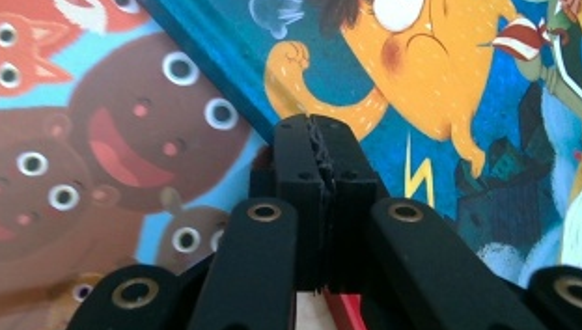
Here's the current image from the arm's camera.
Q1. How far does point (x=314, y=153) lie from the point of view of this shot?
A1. 9.3 centimeters

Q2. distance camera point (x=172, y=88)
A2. 10.2 centimeters

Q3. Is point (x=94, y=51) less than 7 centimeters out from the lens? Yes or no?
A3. no

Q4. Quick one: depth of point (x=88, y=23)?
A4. 9.4 centimeters

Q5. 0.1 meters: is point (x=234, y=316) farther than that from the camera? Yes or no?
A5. no

